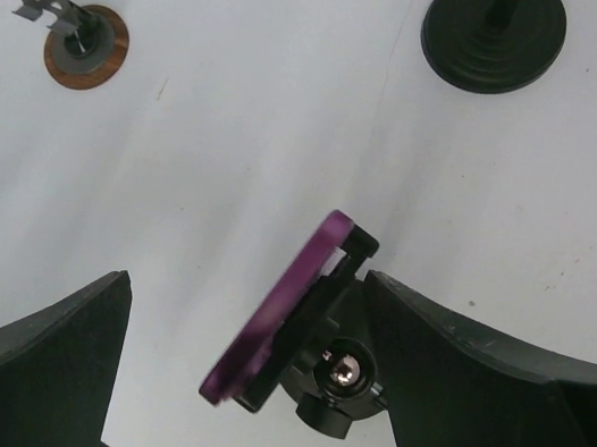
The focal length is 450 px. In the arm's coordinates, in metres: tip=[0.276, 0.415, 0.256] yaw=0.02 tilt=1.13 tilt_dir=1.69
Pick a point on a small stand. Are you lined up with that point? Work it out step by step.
Small stand: pixel (495, 27)
Spot straight below the gripper: (310, 315)
Gap right in the picture: about 0.166 m
Gap up in the picture: about 0.233 m
Picture right, in the arm's axes = (cos(yaw), sin(yaw)) = (cos(0.02), sin(0.02)) = (1.000, 0.020)
Picture up, in the arm's axes = (-sin(yaw), cos(yaw)) = (-0.020, 1.000)
Move = gap right * picture right + gap up * picture up = 0.166 * (1.000, 0.020) + 0.233 * (-0.020, 1.000) = (0.161, 0.236) m
Goal = tip + move = (0.276, 0.415) + (0.161, 0.236) = (0.437, 0.651) m
Distance to move = sqrt(0.161^2 + 0.236^2) = 0.286 m
Lined up (within 0.02 m)? 0.286 >= 0.02, so no
